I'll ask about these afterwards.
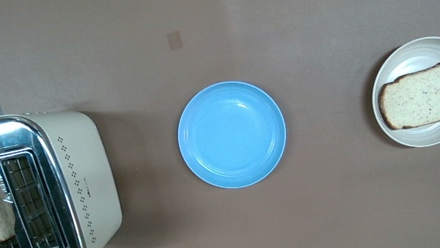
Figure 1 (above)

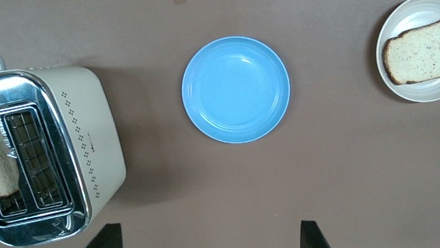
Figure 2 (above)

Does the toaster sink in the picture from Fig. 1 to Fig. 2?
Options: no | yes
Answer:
no
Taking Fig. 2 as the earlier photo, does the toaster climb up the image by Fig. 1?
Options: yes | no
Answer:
no
